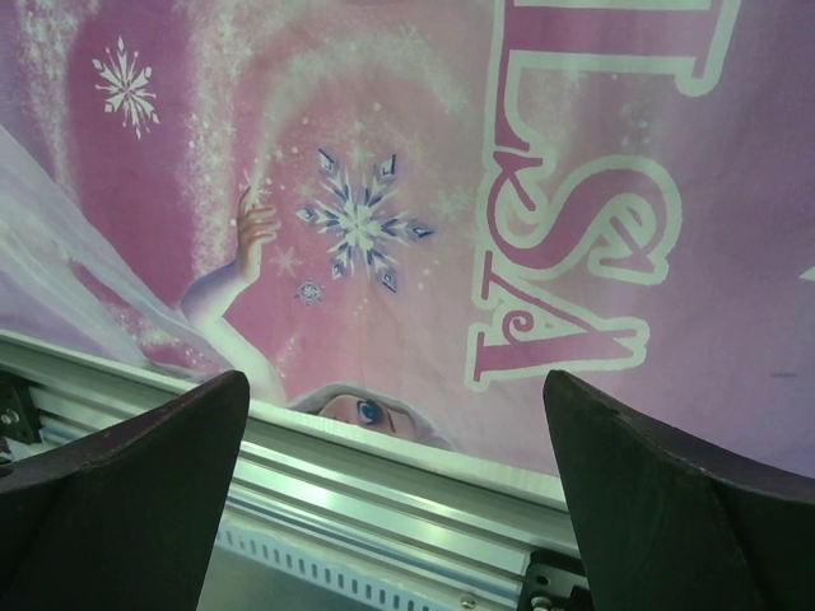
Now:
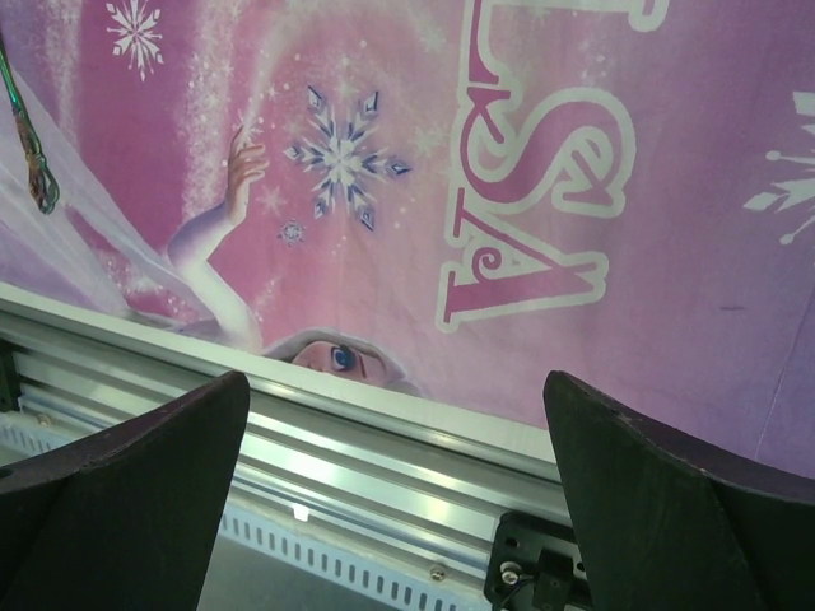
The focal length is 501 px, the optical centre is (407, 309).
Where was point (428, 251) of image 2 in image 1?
[455, 313]
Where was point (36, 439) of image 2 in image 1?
hidden
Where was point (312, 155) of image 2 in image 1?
[327, 218]
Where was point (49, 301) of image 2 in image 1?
[64, 348]
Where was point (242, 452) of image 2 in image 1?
[267, 485]
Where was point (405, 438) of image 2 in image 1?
[436, 482]
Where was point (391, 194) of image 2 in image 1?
[413, 256]
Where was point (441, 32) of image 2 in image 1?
[463, 94]
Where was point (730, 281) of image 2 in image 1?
[781, 350]
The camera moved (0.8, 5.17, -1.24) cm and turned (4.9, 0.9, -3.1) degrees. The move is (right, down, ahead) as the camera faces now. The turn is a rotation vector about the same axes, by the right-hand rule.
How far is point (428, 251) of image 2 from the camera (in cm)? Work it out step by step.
In image 1: (455, 313)
Lens distortion: small
Corrected for the turn = (455, 313) rotated by (-4.9, -0.9, 3.1) degrees = (446, 358)
Disparity in y = 358 - 251 = 107 px
Pixels from centre = 358 - 309 = 49 px
Depth = (focal length * move down - pixels from centre * move ahead) / disparity = (501 * 5.17 - 49 * (-1.24)) / 107 = (2590.17 - (-60.76)) / 107 = 2650.93 / 107 = 24.8 cm
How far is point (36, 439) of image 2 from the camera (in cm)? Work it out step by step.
In image 1: hidden, so can't triangulate
Depth ≈ 43.7 cm
